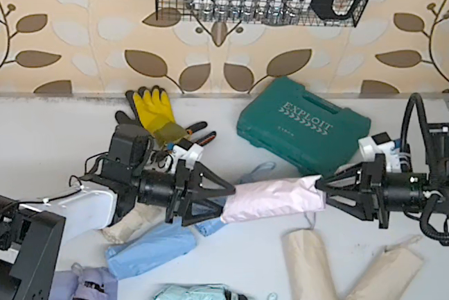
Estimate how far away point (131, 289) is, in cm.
92.5
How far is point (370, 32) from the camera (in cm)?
113.1
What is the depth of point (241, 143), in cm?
113.4
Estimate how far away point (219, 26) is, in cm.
111.4
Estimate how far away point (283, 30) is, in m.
1.135
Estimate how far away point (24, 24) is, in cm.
111.0
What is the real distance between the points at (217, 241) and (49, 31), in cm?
58.5
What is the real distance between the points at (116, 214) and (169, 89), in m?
0.560
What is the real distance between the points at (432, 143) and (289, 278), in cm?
37.1
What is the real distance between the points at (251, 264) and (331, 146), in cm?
31.9
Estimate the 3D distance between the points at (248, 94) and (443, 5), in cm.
46.1
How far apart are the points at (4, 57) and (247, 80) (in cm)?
57.5
